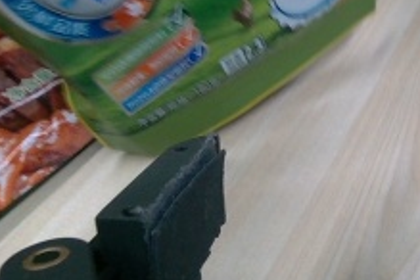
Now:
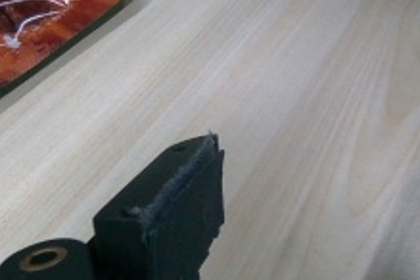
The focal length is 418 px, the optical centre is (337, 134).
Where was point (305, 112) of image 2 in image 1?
[335, 180]
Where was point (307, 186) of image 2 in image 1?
[339, 255]
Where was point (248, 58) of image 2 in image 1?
[281, 126]
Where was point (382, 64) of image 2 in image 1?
[406, 129]
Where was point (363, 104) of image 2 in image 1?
[389, 171]
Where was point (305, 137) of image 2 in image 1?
[336, 205]
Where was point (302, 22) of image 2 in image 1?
[330, 88]
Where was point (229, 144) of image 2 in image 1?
[265, 213]
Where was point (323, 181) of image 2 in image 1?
[353, 249]
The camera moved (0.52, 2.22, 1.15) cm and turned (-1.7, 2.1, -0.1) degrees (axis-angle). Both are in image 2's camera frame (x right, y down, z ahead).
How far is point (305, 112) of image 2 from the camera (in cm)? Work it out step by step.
Same point in image 1: (335, 180)
Lens distortion: small
Without the rotation = (335, 180) rotated by (1.7, -2.1, 0.1) degrees = (320, 168)
Parallax in y = 168 - 112 = 56 px
Pixels from centre = 168 - 134 = 34 px
Depth = (focal length * move down - pixels from centre * move ahead) / parallax = (418 * 2.22 - 34 * 1.15) / 56 = (927.96 - 39.1) / 56 = 888.86 / 56 = 15.9 cm
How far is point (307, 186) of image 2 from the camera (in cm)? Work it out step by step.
Same point in image 1: (339, 255)
Lens distortion: small
Without the rotation = (339, 255) rotated by (1.7, -2.1, 0.1) degrees = (324, 242)
Parallax in y = 242 - 186 = 56 px
Pixels from centre = 242 - 134 = 108 px
Depth = (focal length * move down - pixels from centre * move ahead) / parallax = (418 * 2.22 - 108 * 1.15) / 56 = (927.96 - 124.2) / 56 = 803.76 / 56 = 14.4 cm
